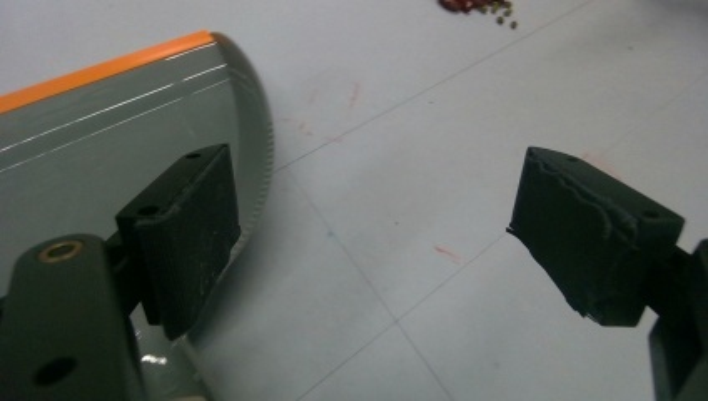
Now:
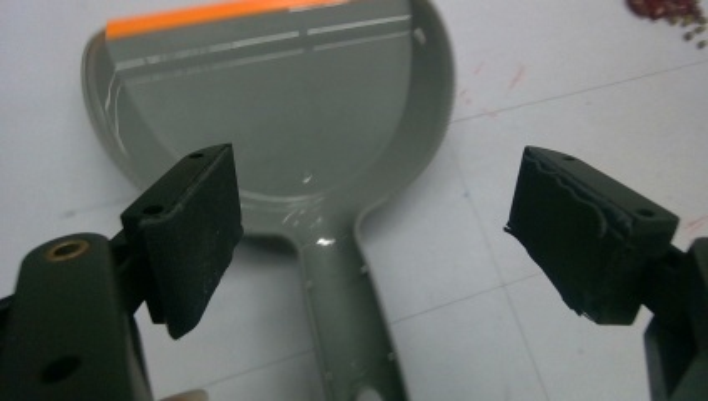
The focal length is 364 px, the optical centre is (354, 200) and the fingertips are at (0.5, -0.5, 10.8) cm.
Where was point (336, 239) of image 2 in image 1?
[166, 354]
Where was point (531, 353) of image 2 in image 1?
[448, 389]
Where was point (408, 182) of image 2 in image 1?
[249, 245]
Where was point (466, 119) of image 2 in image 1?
[312, 152]
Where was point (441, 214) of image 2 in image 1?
[307, 265]
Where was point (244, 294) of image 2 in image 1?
out of view
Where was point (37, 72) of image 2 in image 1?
out of view
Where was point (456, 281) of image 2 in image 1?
[343, 336]
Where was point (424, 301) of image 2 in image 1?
[310, 375]
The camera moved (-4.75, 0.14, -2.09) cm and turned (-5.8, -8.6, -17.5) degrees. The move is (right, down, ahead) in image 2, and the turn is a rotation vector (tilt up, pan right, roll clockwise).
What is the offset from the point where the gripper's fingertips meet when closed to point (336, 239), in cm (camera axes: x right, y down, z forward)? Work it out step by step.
Same point in image 1: (166, 354)
Lens distortion: small
Without the rotation = (166, 354) rotated by (5.8, 8.6, 17.5) degrees = (206, 255)
Disparity in x = 206 - 336 = -130 px
Pixels from centre = 206 - 354 = -148 px
Depth = (focal length × move right - pixels from centre × move ahead) / disparity = (364 × (-4.75) - (-148) × (-2.09)) / (-130) = (-1729 - 309.32) / (-130) = -2038.32 / (-130) = 15.7 cm
Right of the camera = (x - centre x) × depth / focal length = (336 - 354) × 15.7 / 364 = -0.8 cm
Down from the camera = (y - centre y) × depth / focal length = (239 - 200) × 15.7 / 364 = 1.7 cm
From the fingertips = (right, down, depth) - fingertips = (-0.8, 1.7, 15.7) - (0.5, -0.5, 10.8) = (-1.3, 2.2, 4.9) cm
Between the fingers? no
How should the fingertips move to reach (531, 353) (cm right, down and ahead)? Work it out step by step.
Same point in image 1: (448, 389)
Lens distortion: small
Without the rotation = (448, 389) rotated by (5.8, 8.6, 17.5) degrees = (445, 378)
Disparity in x = 445 - 531 = -86 px
Pixels from centre = 445 - 354 = 91 px
Depth = (focal length × move right - pixels from centre × move ahead) / disparity = (364 × (-4.75) - 91 × (-2.09)) / (-86) = (-1729 - (-190.19)) / (-86) = -1538.81 / (-86) = 17.9 cm
Right of the camera = (x - centre x) × depth / focal length = (531 - 354) × 17.9 / 364 = 8.7 cm
Down from the camera = (y - centre y) × depth / focal length = (353 - 200) × 17.9 / 364 = 7.5 cm
From the fingertips = (right, down, depth) - fingertips = (8.7, 7.5, 17.9) - (0.5, -0.5, 10.8) = (8.2, 8.0, 7.1) cm
Between the fingers? no
